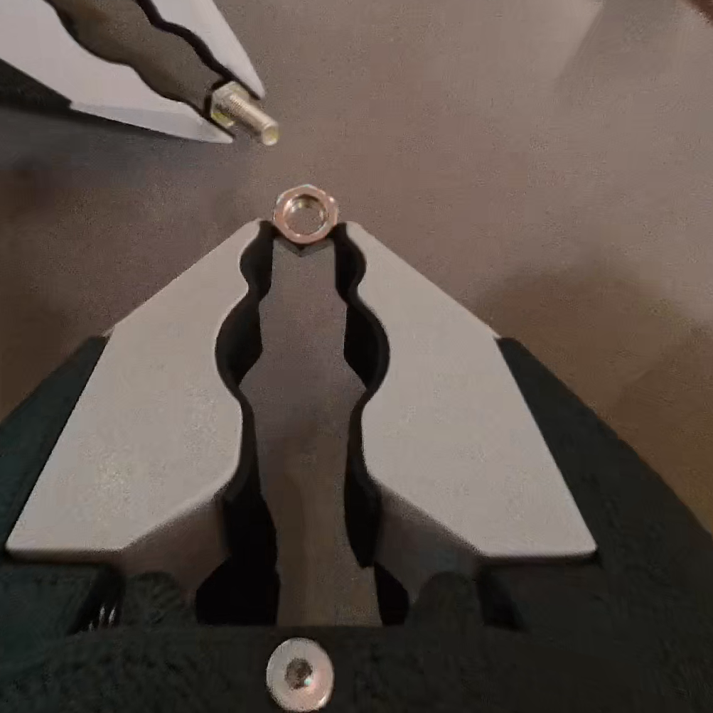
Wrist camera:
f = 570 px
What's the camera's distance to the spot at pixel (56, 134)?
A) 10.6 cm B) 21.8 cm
B
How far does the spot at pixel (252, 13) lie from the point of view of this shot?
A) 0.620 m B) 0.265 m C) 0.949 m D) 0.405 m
B
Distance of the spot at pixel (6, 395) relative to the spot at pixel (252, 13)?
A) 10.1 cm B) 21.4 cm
B
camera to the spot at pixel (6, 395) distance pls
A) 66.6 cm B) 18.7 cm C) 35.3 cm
B
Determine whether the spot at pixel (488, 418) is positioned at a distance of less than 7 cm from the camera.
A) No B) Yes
A
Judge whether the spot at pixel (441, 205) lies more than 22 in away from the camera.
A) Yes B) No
B
